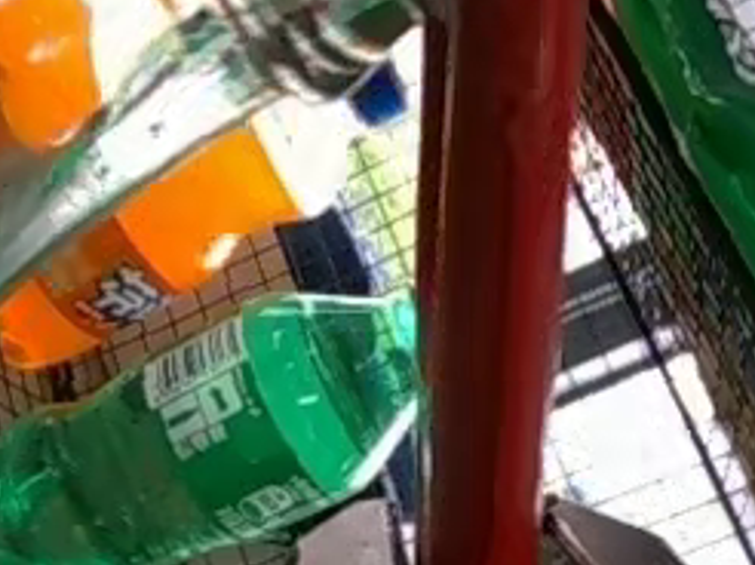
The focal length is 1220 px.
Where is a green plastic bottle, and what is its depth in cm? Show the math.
Pixel: (262, 422)
Endpoints: (157, 357), (248, 538)
Span in the image = sqrt((248 - 157)**2 + (538 - 357)**2) = 203 px
Real span ~ 5.5 cm
Depth = focal length * real span / span in the image = 1220 * 5.5 / 203 = 33.1 cm
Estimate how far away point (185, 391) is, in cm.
32.3
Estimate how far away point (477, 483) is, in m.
0.069
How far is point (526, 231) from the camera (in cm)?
6.4
